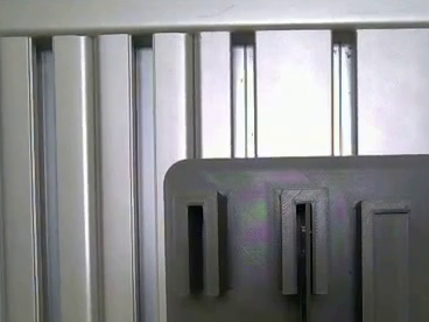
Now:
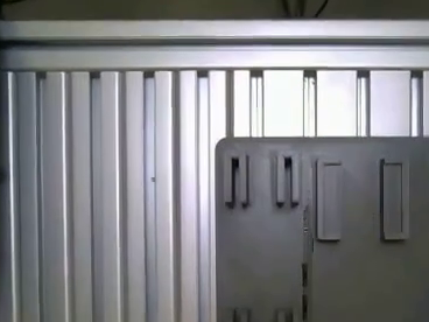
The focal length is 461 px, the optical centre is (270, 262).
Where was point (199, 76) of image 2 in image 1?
[137, 43]
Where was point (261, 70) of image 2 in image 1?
[251, 31]
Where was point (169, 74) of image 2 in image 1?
[78, 38]
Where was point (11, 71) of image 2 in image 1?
out of view
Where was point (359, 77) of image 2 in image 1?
out of view
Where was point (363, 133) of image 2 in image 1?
out of view
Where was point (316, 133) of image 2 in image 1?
[356, 148]
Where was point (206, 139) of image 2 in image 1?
[149, 161]
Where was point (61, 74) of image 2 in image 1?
out of view
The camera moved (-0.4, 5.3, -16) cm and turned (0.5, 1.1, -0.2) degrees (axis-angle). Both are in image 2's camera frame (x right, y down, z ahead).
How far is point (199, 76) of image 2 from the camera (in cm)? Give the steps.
Same point in image 1: (137, 43)
Lens distortion: small
Without the rotation = (137, 43) rotated by (-0.5, -1.1, 0.2) degrees = (129, 46)
Disparity in x = 129 − 199 = -70 px
Pixels from centre = 129 − 270 = -141 px
Depth = (focal length × move right − pixels from centre × move ahead) / disparity = (461 × (-0.4) − (-141) × (-16)) / (-70) = (-184.4 − 2256) / (-70) = -2440.4 / (-70) = 34.9 cm
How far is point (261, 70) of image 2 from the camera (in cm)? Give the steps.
Same point in image 1: (251, 31)
Lens distortion: small
Without the rotation = (251, 31) rotated by (-0.5, -1.1, 0.2) degrees = (243, 36)
Disparity in y = 36 − 70 = -34 px
Pixels from centre = 36 − 262 = -226 px
Depth = (focal length × move down − pixels from centre × move ahead) / disparity = (461 × 5.3 − (-226) × (-16)) / (-34) = (2443.3 − 3616) / (-34) = -1172.7 / (-34) = 34.5 cm
